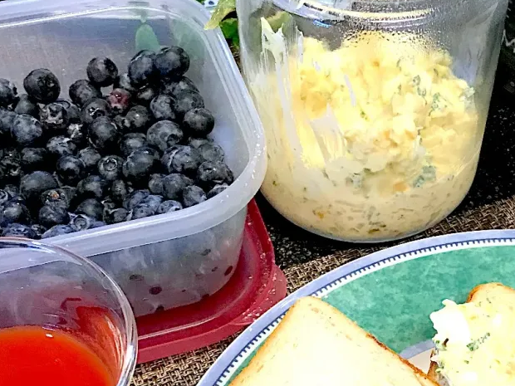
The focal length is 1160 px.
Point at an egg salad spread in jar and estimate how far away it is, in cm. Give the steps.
Location: (365, 132)
Opposite edges: (250, 83), (471, 178)
Size in pixels = √((471 - 250)² + (178 - 83)²) = 241 px
Real size ≈ 8.5 cm
Depth = focal length · real size / size in pixels = 1160 · 8.5 / 241 = 40.9 cm
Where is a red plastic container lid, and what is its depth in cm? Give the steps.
Location: (220, 305)
Opposite edges: (137, 360), (273, 254)
Size in pixels = √((273 - 137)² + (360 - 254)²) = 172 px
Real size ≈ 6.3 cm
Depth = focal length · real size / size in pixels = 1160 · 6.3 / 172 = 42.5 cm
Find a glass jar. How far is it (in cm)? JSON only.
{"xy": [367, 34], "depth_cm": 38.8}
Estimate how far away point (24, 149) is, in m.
0.417
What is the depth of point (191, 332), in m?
0.417
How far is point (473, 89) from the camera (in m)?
0.417
